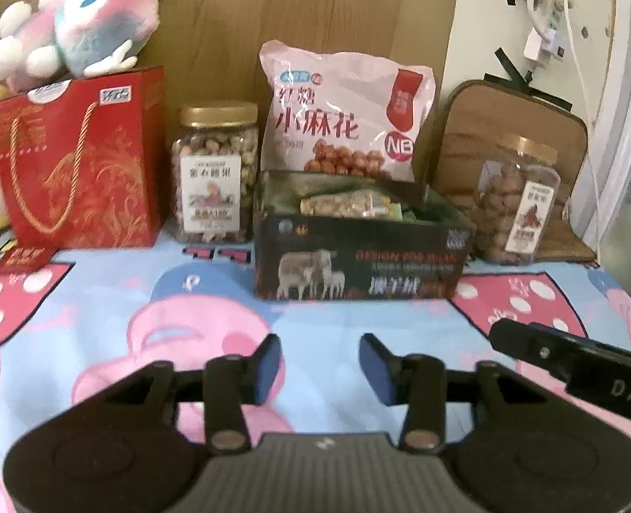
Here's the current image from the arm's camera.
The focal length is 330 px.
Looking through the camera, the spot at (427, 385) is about 7.7 cm away.
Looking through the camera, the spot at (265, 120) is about 39.2 cm away.
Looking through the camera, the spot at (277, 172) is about 35.3 cm away.
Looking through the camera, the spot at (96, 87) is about 23.1 cm away.
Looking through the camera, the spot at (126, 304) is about 25.5 cm away.
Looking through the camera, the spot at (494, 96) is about 41.1 cm away.
